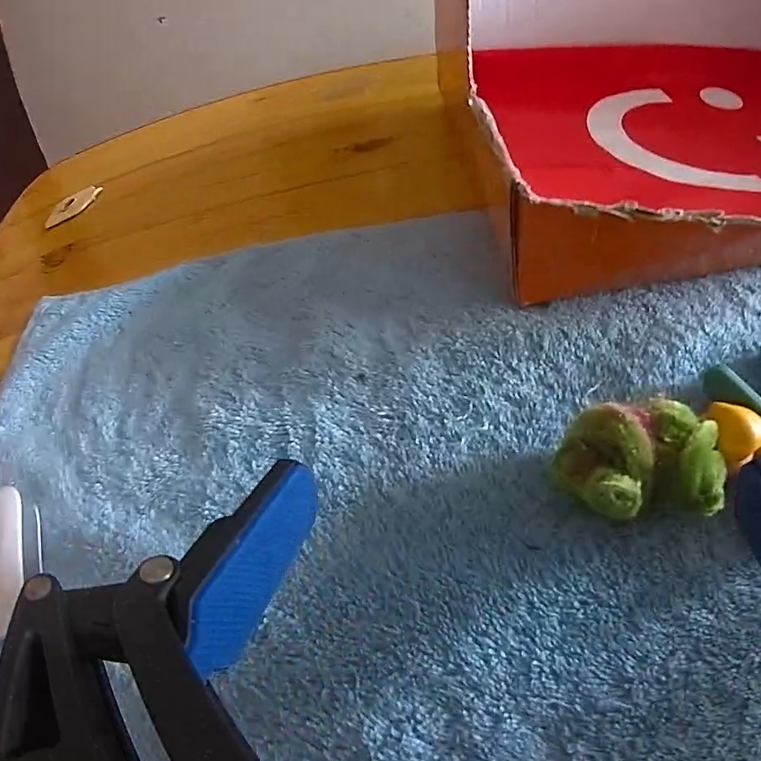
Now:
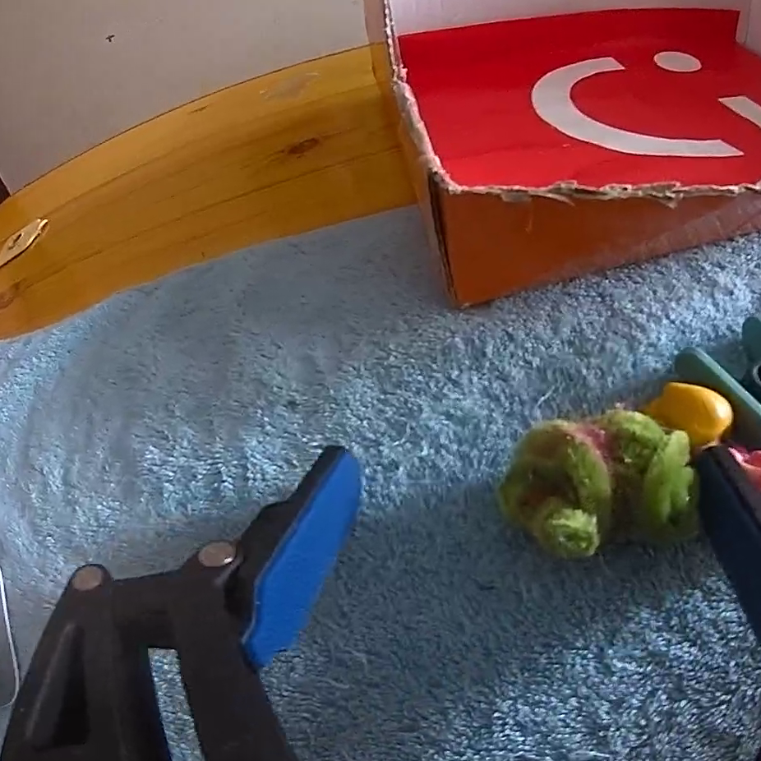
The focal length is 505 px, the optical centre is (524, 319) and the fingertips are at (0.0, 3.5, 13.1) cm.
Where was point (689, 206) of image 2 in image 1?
[729, 233]
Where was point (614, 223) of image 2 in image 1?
[662, 243]
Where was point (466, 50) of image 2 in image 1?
[529, 71]
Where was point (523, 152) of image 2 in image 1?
[582, 171]
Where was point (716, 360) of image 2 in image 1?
[739, 375]
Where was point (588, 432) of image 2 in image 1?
[636, 413]
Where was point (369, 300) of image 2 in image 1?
[435, 292]
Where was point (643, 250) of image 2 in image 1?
[685, 269]
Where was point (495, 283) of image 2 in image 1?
[554, 287]
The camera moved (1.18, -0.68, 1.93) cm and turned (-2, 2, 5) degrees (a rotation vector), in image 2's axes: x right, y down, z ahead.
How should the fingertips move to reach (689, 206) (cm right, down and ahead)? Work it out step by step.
Same point in image 1: (729, 233)
Lens distortion: too large to triangulate
Estimated depth ≈ 13.7 cm
Right of the camera ≈ 4.7 cm
Down from the camera ≈ -3.2 cm
From the fingertips = (right, down, depth) - fingertips = (4.7, -3.2, 13.7) - (0.0, 3.5, 13.1) = (4.7, -6.7, 0.6) cm
Would closing now pinch that exact spot? no
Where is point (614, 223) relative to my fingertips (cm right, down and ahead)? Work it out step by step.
Same point in image 1: (662, 243)
Lens distortion: too large to triangulate
Estimated depth ≈ 13.8 cm
Right of the camera = (x - centre x) * depth / focal length = (614 - 524) * 13.8 / 505 = 2.5 cm
Down from the camera = (y - centre y) * depth / focal length = (223 - 319) * 13.8 / 505 = -2.6 cm
From the fingertips = (right, down, depth) - fingertips = (2.5, -2.6, 13.8) - (0.0, 3.5, 13.1) = (2.5, -6.1, 0.7) cm
Would closing now pinch that exact spot? no
